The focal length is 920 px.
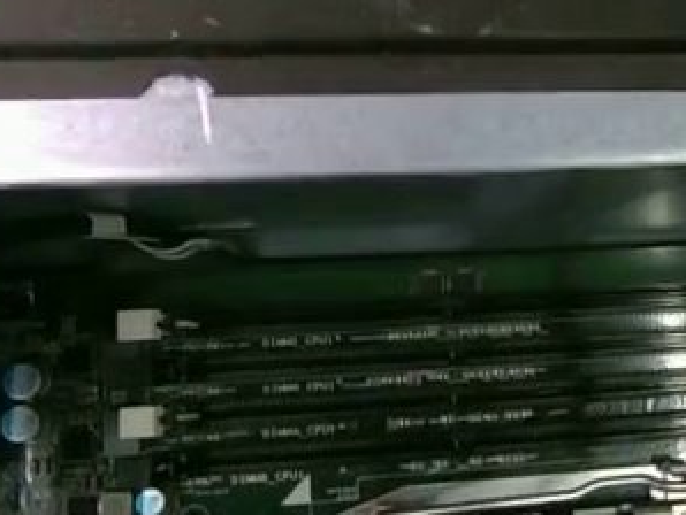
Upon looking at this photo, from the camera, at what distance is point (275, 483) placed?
0.216 m

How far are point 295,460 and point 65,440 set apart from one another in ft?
0.166

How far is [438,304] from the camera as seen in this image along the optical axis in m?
0.219

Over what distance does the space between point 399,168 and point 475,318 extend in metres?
0.150

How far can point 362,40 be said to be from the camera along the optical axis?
7.2cm

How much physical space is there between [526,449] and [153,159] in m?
0.163

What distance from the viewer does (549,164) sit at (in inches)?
2.87

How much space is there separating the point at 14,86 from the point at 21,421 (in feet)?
0.493

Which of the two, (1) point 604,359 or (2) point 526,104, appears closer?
(2) point 526,104

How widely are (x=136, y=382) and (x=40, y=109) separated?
0.449 feet

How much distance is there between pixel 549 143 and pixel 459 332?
148 mm

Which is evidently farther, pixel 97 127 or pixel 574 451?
pixel 574 451

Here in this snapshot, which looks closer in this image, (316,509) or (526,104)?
(526,104)

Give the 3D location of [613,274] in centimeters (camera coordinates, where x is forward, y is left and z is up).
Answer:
(21.9, -6.7, -0.4)

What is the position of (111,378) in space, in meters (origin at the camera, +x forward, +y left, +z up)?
(0.212, 0.050, -0.026)

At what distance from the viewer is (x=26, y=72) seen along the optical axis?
0.073 m

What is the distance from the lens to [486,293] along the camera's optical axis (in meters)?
0.219

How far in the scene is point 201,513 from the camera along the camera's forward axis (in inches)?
8.48

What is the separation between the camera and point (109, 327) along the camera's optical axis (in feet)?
0.718

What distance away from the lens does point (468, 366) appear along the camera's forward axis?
217mm

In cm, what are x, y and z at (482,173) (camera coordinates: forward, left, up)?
(7.4, -1.1, 0.7)
